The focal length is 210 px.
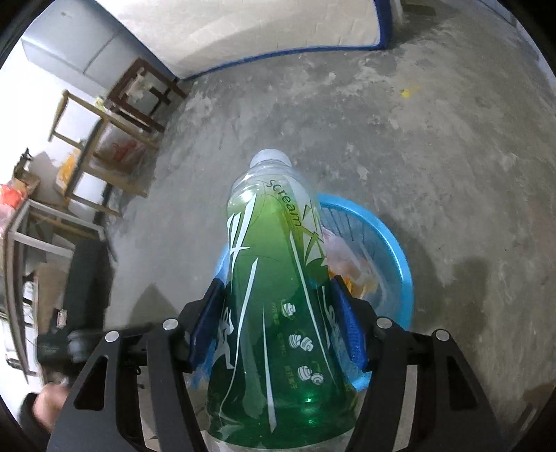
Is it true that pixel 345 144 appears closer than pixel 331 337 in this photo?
No

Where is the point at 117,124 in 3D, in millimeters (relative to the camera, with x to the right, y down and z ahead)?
(-818, -543, 783)

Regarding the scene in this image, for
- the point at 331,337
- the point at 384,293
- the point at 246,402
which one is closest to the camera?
the point at 246,402

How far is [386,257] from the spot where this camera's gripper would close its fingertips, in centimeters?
12.8

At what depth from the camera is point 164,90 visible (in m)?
1.150

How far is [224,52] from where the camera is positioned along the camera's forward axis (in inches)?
31.94

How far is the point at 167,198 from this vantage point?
793 millimetres

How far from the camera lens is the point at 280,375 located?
68mm

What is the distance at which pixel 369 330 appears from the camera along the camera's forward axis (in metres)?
0.071

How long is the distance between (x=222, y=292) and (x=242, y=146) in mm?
624

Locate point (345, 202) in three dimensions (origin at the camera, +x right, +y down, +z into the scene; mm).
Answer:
(74, -28, 217)

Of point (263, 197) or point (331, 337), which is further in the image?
point (263, 197)

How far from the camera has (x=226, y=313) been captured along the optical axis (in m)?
0.098

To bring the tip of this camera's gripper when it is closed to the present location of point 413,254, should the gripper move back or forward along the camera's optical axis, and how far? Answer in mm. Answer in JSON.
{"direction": "forward", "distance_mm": 215}

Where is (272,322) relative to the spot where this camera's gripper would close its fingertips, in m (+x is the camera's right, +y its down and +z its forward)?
(-0.002, 0.003, -0.045)

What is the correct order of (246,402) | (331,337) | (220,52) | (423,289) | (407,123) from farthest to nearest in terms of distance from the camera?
(220,52) → (407,123) → (423,289) → (331,337) → (246,402)

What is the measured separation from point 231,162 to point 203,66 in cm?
88.9

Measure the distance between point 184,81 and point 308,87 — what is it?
1.141m

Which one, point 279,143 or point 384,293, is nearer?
point 384,293

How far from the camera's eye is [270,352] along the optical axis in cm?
7.6

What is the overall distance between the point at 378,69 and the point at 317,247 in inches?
27.78

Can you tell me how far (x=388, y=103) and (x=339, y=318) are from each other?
581 millimetres

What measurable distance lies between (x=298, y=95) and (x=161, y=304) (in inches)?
33.77

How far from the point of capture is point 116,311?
2.719 feet

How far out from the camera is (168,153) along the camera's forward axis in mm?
918

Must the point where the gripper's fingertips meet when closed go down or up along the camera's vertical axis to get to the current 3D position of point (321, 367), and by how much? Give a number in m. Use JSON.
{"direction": "down", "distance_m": 0.019}

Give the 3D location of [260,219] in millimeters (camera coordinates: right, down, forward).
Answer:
(-8, -5, 112)
